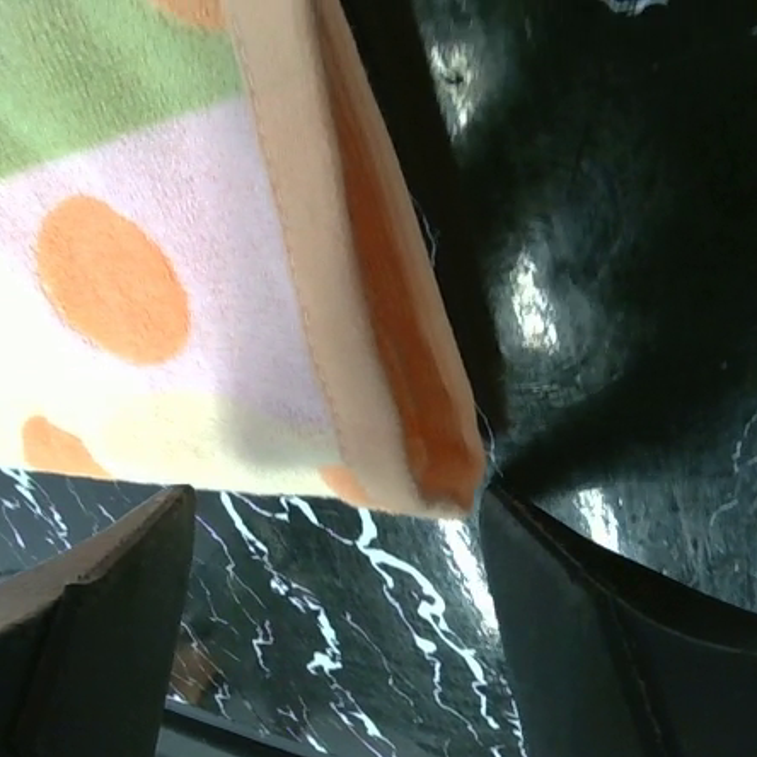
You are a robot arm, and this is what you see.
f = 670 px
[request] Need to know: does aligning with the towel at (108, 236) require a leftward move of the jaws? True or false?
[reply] true
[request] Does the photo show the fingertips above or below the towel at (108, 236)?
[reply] below
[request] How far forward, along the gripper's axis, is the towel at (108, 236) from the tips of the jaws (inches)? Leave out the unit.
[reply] 1.7
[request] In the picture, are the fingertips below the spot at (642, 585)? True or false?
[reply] false
